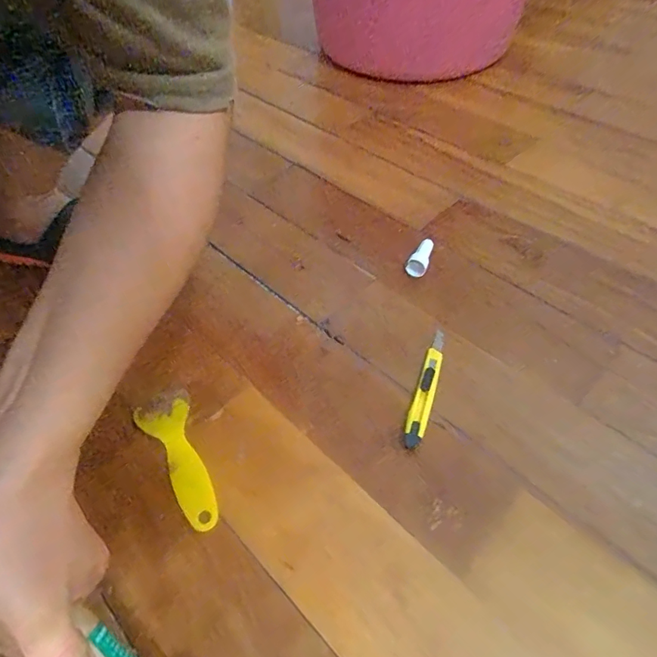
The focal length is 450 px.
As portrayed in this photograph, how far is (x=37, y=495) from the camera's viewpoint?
0.198 m

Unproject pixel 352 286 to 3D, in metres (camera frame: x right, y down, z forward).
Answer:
(0.026, -0.046, 0.486)

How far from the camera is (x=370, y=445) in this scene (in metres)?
0.371

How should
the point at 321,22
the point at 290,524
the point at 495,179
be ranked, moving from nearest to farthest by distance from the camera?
1. the point at 290,524
2. the point at 495,179
3. the point at 321,22

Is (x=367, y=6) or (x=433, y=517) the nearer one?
(x=433, y=517)

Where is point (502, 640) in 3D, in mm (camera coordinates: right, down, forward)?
(113, 202, 290)

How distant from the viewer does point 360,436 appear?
0.376m

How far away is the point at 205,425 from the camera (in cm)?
38.6

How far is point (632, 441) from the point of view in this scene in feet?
1.184

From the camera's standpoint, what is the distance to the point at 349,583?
0.309 meters

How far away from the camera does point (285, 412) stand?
0.391 m

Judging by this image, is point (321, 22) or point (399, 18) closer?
point (399, 18)

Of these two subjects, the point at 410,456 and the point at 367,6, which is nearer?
the point at 410,456

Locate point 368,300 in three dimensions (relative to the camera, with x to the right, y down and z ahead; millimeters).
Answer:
(43, -30, 473)

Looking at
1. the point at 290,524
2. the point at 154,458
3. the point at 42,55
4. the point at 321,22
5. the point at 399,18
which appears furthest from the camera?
the point at 321,22

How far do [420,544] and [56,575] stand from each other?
0.230 meters

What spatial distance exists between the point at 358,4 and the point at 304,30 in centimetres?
12.3

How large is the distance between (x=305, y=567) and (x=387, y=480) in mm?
87

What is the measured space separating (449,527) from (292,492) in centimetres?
12.1

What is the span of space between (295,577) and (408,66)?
2.271 ft

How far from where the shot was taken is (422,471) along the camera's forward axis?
0.356 metres

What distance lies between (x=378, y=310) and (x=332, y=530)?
0.220 m

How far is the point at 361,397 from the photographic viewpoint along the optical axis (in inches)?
15.66
